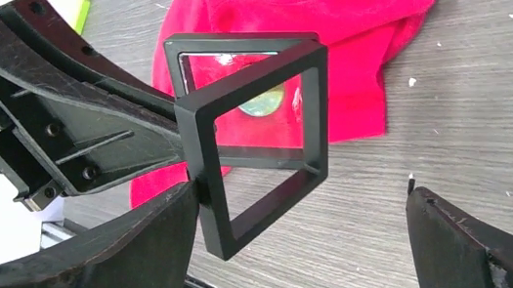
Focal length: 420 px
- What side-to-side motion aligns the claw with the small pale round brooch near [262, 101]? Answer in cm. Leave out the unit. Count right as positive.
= -1.5
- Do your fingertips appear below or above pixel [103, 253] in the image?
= above
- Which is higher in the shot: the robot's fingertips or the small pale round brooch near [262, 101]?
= the small pale round brooch near [262, 101]
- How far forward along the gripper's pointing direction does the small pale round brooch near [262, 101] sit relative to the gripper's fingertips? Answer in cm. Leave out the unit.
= 3.5
